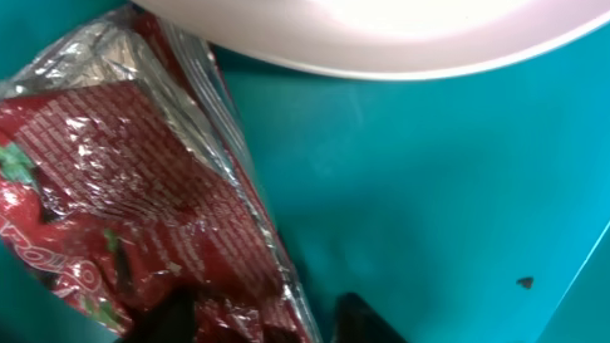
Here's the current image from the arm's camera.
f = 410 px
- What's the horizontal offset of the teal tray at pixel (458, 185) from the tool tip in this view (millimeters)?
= right: 55
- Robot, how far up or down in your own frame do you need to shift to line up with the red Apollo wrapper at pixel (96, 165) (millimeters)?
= up: 40
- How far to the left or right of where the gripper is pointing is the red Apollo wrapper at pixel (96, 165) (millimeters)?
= left: 29
